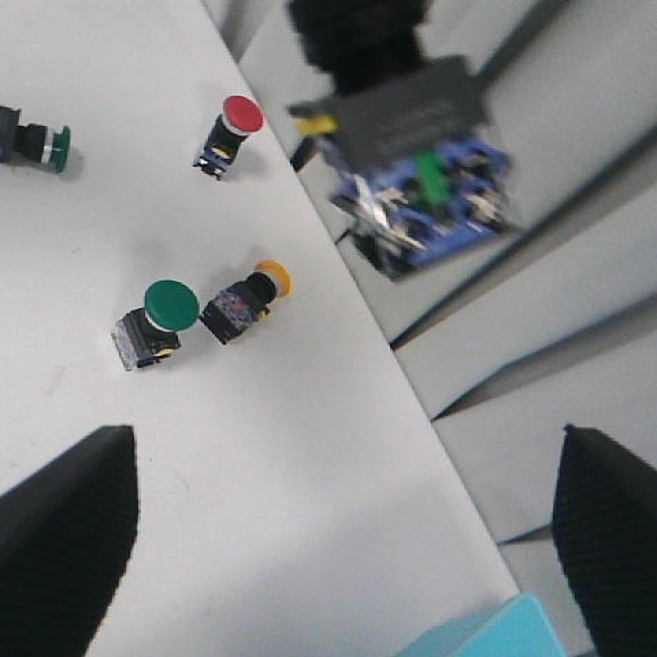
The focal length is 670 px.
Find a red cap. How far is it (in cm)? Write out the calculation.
Pixel: (241, 112)
Edges: (223, 114), (262, 114)
Size in pixels = 262 - 223 = 39 px
Physical size ≈ 3.6 cm
Distance from the camera = focal length · physical size / size in pixels = 670 · 3.6 / 39 = 61.8 cm
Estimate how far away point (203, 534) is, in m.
0.482
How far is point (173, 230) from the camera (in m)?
0.587
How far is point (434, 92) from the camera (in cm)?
14.5
